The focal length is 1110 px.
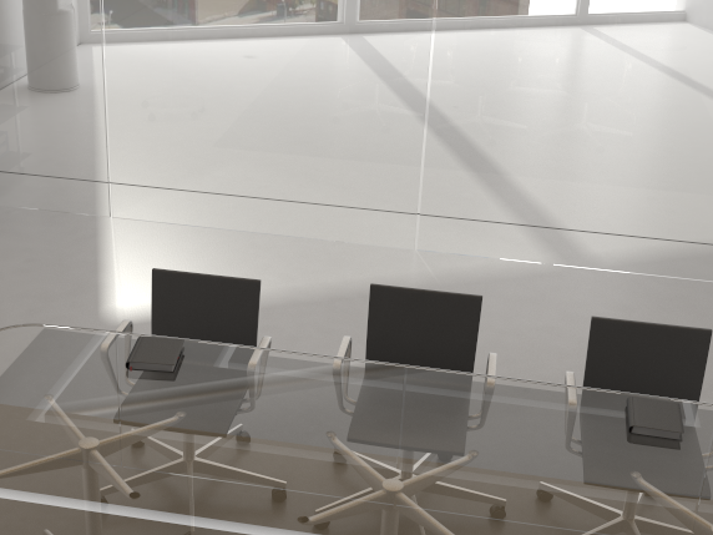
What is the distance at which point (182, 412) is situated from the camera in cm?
340

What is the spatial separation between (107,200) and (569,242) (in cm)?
276

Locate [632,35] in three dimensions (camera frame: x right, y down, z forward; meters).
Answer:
(1.44, -1.21, 5.85)

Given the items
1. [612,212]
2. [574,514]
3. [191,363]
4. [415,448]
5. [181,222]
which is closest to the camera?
[574,514]

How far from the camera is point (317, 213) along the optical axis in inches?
257

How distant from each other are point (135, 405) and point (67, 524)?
61cm

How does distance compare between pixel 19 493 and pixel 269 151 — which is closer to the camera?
pixel 19 493

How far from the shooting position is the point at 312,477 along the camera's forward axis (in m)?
3.13

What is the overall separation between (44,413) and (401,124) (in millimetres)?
3365

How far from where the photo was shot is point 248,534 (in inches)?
113

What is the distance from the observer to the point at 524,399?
3582 millimetres

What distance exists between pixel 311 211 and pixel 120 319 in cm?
149

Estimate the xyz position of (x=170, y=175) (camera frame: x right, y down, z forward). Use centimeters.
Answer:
(-111, -55, 658)

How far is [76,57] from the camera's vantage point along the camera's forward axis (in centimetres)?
637

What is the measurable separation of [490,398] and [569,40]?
115 inches

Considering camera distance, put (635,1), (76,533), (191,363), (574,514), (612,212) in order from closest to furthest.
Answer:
1. (76,533)
2. (574,514)
3. (191,363)
4. (635,1)
5. (612,212)

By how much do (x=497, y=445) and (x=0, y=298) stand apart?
3.27m

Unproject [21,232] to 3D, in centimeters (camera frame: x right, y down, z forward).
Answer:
(-197, -21, 647)

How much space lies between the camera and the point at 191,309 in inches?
165

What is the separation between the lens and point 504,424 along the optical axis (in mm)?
3437

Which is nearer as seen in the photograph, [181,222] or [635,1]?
[635,1]

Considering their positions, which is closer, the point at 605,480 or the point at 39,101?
the point at 605,480

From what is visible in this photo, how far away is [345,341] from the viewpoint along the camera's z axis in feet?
13.3
